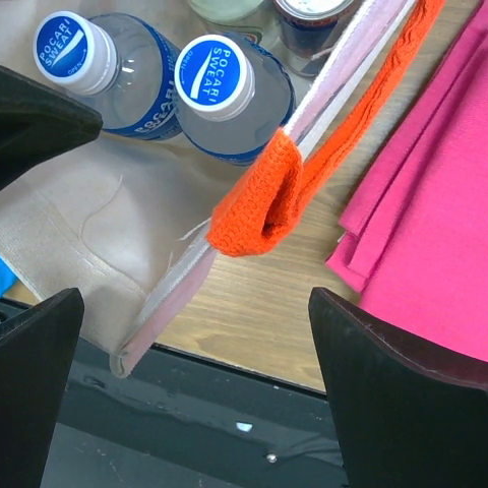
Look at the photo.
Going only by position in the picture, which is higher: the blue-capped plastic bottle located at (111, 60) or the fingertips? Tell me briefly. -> In the picture, the blue-capped plastic bottle located at (111, 60) appears higher than the fingertips.
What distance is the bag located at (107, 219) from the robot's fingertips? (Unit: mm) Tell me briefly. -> 57 mm away.
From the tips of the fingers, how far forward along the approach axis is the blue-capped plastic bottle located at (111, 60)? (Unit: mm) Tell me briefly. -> I'd say 99 mm.
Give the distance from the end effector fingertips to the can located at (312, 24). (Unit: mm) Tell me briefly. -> That's about 168 mm.
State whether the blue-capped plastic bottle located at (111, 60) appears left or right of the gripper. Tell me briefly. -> From what I can see, left.
